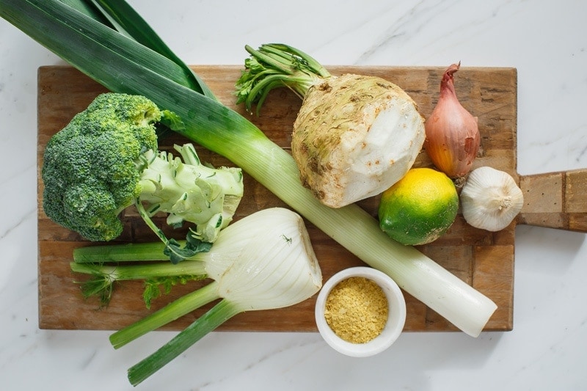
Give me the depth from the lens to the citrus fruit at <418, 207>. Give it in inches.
20.7 in.
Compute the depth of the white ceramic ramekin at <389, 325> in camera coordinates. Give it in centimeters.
56.6 cm.
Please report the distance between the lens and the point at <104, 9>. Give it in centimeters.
55.4 cm.
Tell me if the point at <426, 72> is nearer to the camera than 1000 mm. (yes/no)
Yes.
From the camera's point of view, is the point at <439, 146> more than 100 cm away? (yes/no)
No.
